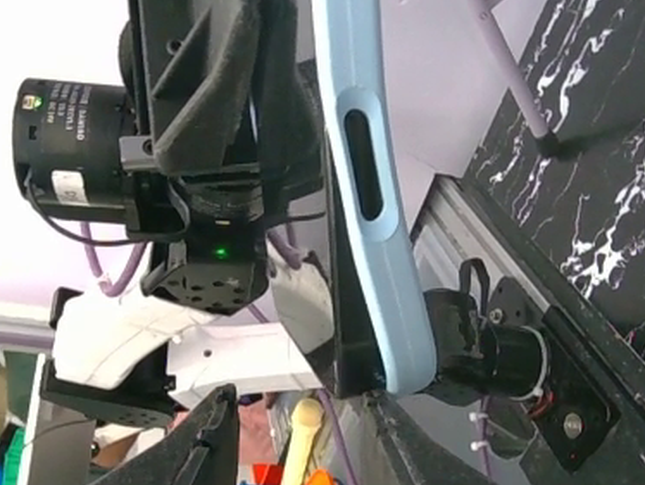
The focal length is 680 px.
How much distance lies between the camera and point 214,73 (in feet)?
0.57

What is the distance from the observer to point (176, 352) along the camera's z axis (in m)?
0.56

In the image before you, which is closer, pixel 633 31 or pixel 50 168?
pixel 50 168

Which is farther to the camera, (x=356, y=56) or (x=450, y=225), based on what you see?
(x=450, y=225)

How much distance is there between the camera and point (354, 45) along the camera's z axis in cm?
13.4

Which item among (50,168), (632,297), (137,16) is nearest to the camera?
(137,16)

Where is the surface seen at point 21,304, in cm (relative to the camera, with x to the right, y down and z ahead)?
(-36.7, 7.6, 80.9)

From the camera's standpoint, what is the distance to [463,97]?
78.5cm

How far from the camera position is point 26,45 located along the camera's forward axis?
2.168ft

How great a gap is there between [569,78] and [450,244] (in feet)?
0.74

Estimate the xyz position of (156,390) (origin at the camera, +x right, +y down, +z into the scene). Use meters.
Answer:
(-0.139, 0.124, 0.553)

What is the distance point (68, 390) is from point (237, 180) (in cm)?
36.5

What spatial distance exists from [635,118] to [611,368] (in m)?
0.20

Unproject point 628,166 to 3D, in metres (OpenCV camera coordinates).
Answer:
(0.241, -0.059, 0.545)

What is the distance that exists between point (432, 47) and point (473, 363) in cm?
37.0

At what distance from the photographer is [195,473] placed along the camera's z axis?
0.09 m

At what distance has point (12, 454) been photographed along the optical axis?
2649 mm

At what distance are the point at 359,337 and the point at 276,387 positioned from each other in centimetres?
42.4

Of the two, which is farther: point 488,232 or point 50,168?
point 488,232

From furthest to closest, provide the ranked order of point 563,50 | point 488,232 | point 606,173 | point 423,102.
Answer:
point 423,102
point 488,232
point 563,50
point 606,173

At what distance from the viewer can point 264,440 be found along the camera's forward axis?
1.49 meters

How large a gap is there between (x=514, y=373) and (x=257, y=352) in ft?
0.70

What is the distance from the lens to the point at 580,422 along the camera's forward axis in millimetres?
532
